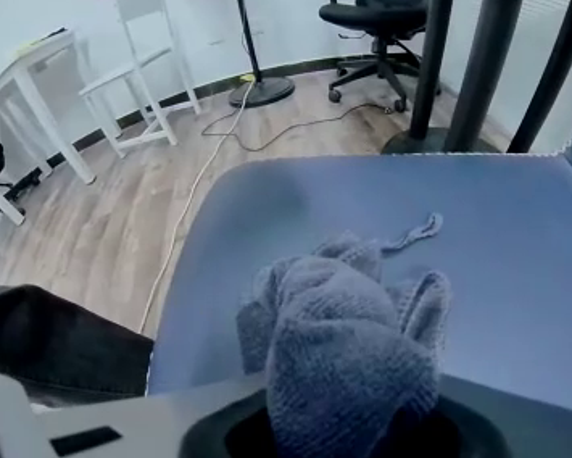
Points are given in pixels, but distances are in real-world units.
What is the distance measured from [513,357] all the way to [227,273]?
183mm

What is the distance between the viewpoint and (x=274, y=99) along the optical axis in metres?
1.286

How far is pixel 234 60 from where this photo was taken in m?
1.438

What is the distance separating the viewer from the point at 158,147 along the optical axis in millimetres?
1248

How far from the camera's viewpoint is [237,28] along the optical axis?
1.289 m

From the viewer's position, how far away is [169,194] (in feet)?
3.161

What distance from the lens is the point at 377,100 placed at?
3.730 feet

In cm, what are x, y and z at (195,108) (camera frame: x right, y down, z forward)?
(-55.3, -69.6, 139.4)

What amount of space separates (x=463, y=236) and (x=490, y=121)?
1.269 meters

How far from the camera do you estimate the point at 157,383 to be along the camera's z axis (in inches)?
4.89

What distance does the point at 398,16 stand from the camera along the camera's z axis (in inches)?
29.44

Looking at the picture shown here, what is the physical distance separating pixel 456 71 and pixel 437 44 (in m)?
0.798

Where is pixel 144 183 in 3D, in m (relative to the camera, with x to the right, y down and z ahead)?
(-0.634, -0.202, 1.067)

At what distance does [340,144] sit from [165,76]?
1320 millimetres

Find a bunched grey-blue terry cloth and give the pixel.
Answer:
[339, 342]

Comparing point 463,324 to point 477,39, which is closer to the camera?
point 463,324

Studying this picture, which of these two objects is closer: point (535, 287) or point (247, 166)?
point (535, 287)

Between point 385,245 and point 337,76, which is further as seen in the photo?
point 337,76
